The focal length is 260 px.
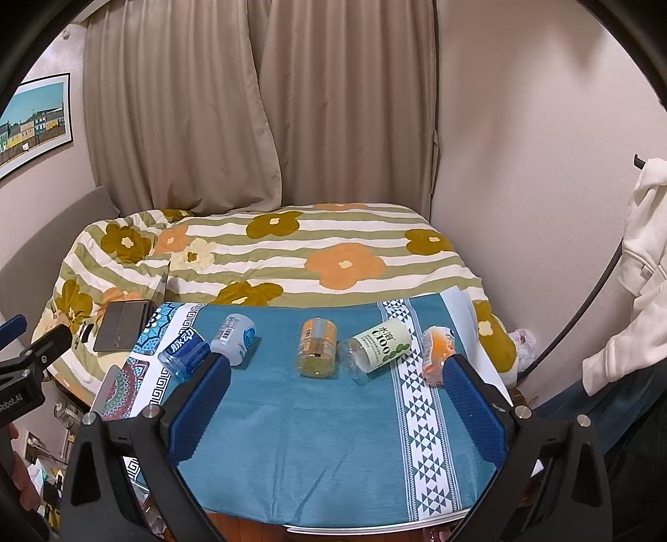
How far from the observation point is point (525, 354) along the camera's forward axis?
2.169 ft

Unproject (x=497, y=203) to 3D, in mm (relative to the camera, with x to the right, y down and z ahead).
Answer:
(653, -323, 837)

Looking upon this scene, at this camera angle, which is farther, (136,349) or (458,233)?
(458,233)

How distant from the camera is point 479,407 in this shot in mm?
74

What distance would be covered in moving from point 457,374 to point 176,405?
0.358 feet

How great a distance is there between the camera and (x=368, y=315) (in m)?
0.502

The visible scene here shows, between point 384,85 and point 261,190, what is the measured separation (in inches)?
36.46

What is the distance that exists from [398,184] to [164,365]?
1.508 meters

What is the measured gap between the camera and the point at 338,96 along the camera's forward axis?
1101mm

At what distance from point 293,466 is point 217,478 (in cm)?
11.2

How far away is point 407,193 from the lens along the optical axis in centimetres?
148.9

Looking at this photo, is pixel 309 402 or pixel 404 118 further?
pixel 404 118

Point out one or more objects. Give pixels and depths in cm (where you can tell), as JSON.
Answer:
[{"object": "orange-labelled cup", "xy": [317, 348], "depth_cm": 36.9}, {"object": "white garment", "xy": [638, 258]}, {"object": "green-labelled cup", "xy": [377, 344], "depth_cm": 37.1}, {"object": "orange cup", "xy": [437, 352], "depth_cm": 35.6}, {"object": "blue cup", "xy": [183, 354], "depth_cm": 35.5}, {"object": "clear white-labelled cup", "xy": [233, 338]}]

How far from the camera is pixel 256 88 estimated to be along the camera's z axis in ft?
3.093

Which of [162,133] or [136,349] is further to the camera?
[162,133]

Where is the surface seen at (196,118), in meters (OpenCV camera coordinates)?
(-0.752, -0.907, 1.038)

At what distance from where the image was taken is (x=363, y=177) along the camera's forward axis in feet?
4.683

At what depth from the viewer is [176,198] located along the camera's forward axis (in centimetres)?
136.4
